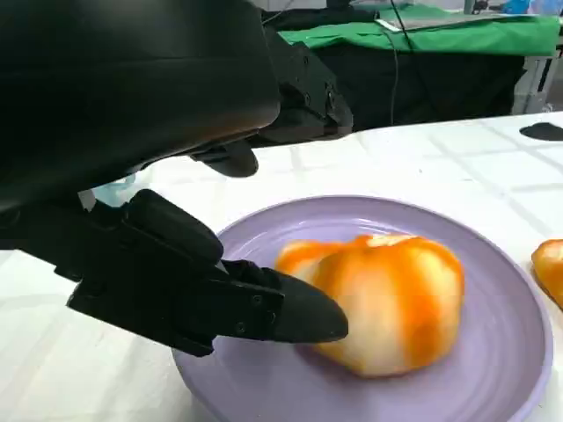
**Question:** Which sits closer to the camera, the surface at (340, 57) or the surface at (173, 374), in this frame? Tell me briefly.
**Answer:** The surface at (173, 374), I think.

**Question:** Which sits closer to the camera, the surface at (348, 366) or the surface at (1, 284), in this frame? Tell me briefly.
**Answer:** The surface at (348, 366), I think.

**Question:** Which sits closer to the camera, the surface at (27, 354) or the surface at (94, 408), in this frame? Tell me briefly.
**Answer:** The surface at (94, 408), I think.

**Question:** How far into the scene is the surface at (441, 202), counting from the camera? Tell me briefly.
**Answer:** About 31.2 cm.

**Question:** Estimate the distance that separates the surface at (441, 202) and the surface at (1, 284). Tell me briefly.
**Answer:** Best guess: 36.7 cm.

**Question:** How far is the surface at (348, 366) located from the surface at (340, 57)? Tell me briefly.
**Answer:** Approximately 67.4 cm.

